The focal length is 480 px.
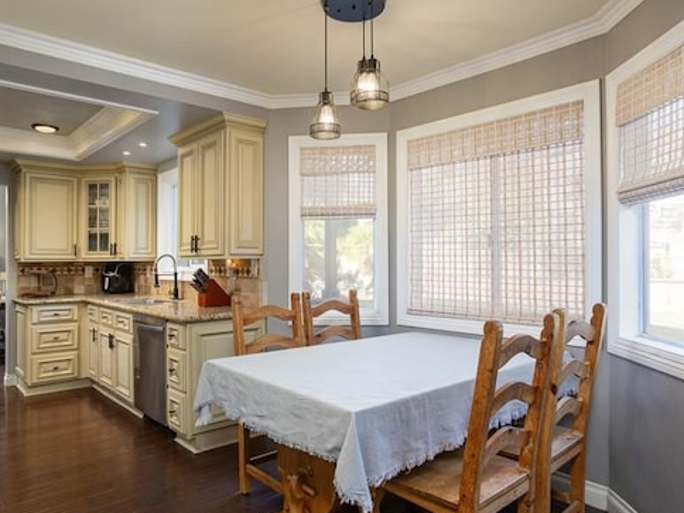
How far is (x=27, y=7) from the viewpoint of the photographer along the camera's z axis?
2.31 m

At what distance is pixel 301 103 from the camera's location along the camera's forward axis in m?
3.62

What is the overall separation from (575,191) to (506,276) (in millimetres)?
606

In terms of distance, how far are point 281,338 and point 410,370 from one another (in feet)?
3.07

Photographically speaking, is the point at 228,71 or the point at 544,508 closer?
the point at 544,508

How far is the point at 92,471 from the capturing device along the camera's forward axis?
9.17 ft

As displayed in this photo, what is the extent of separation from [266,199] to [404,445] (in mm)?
2439

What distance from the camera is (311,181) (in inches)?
142

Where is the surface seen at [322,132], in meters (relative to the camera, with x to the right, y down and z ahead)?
(-0.09, -0.59, 2.30)

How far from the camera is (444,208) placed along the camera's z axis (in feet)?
10.5

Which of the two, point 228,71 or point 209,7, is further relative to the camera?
point 228,71

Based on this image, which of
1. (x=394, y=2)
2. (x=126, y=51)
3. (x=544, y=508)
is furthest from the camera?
(x=126, y=51)

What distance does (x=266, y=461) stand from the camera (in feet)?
9.72

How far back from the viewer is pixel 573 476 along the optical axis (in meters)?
2.21

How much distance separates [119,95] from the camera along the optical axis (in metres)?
3.01

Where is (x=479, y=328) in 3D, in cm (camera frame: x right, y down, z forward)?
(86, 45, 301)

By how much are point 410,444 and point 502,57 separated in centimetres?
234

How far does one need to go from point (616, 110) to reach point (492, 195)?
789 mm

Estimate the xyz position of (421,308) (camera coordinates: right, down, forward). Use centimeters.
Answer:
(55, 36, 332)

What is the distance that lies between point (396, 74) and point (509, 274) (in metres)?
1.50

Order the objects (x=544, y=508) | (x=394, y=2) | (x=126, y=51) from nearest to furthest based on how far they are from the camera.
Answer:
(x=544, y=508)
(x=394, y=2)
(x=126, y=51)

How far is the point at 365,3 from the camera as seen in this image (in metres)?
2.29

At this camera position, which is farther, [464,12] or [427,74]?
[427,74]
